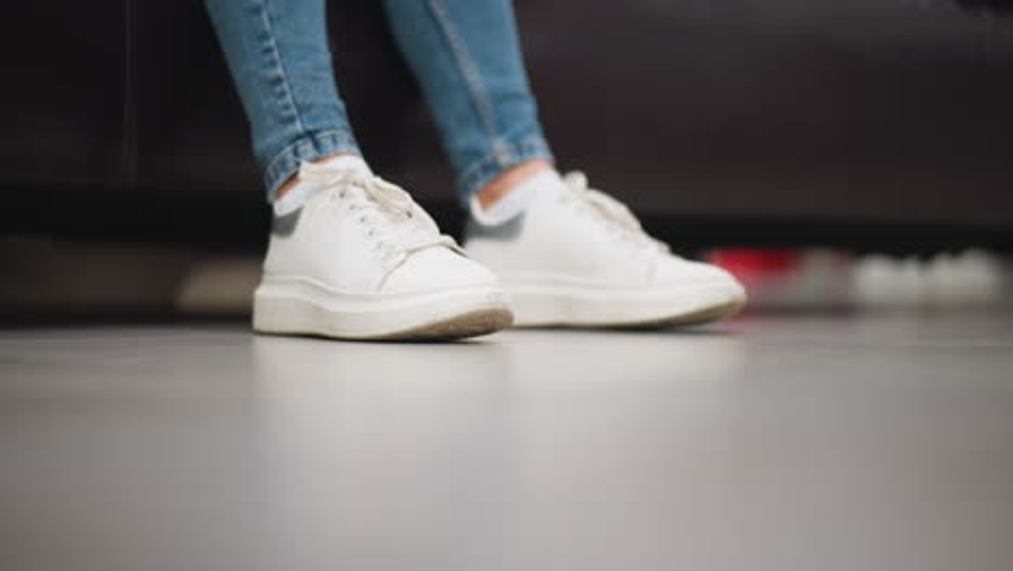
Question: Tell me how far into the scene the spot at x=258, y=14 sits, measured from the camera. (Unit: feet)
Answer: ~4.3 ft

Question: Tell me how far into the scene the jeans cuff located at x=308, y=154 sits, measured from the camera. (Unit: feet)
Answer: ~4.3 ft

Question: Tell me how far into the scene the white rubber sole located at x=377, y=312 sits, measured from the camera. (Unit: feet)
Answer: ~4.0 ft

Question: Tell me how far into the scene the jeans hem located at x=501, y=163 sits, measured from the camera. (Unit: feet)
Answer: ~4.7 ft

Question: Tell me how far into the scene the right white sneaker located at x=594, y=264 sits, measured from the camera. (Unit: feet)
Answer: ~4.7 ft

Question: Tell me how far into the scene the spot at x=98, y=122 sits, measured from the camera. (Unit: feet)
Answer: ~4.9 ft

